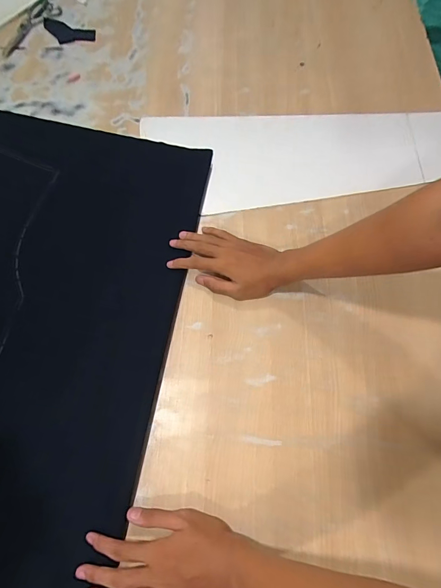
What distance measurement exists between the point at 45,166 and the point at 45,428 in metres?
0.502

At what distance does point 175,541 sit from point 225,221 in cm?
47.1

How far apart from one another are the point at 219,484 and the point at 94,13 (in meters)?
1.075

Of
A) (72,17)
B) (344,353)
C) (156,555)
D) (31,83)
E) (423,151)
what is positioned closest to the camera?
(156,555)

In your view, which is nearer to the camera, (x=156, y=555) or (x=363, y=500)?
(x=156, y=555)

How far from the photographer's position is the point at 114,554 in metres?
0.407

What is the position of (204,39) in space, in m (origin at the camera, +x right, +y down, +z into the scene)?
(-0.036, -0.589, 0.796)

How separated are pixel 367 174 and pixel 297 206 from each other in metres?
0.207

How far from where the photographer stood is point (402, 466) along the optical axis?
1.534ft

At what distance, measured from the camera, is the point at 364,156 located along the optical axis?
704mm

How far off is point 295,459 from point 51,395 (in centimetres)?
37.1

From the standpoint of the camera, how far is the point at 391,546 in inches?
16.97

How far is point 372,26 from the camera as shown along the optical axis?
0.794 m

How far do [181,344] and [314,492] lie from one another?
0.275 metres

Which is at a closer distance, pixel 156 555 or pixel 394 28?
pixel 156 555

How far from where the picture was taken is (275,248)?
59.2 cm

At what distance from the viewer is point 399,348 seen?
20.60 inches

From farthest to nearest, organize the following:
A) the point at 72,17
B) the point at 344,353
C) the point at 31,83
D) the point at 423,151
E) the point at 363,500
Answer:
1. the point at 72,17
2. the point at 31,83
3. the point at 423,151
4. the point at 344,353
5. the point at 363,500

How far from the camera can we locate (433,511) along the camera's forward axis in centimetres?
44.5

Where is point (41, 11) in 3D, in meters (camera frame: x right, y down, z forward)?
(-0.444, -0.700, 0.850)

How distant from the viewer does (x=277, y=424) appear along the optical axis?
0.491 metres

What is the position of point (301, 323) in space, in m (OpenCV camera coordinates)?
(0.128, 0.047, 0.544)

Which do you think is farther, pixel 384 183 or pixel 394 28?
pixel 394 28
